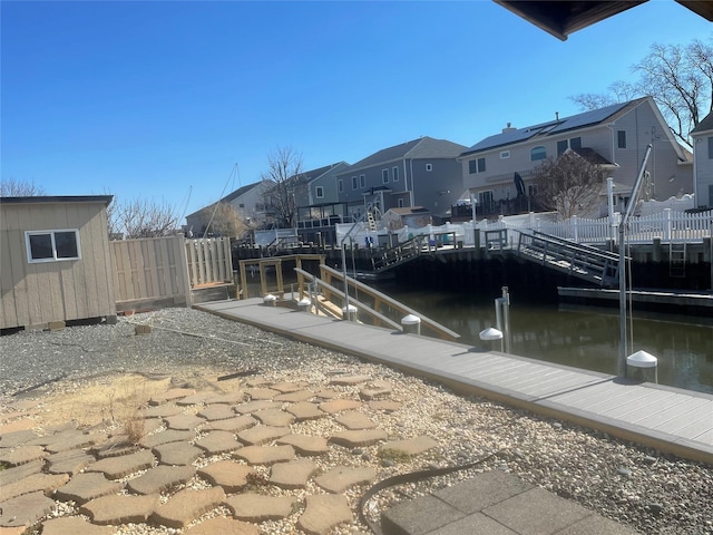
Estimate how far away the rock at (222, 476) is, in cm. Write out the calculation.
Opposite edges: (202, 467), (244, 487)
True size ~ 31.5 cm
Size in the image = sqrt((244 - 202)**2 + (487 - 467)**2) = 47 px
Focal length ~ 560 px
Distance = focal length * true size / size in the image = 560 * 31.5 / 47 = 375.3 cm
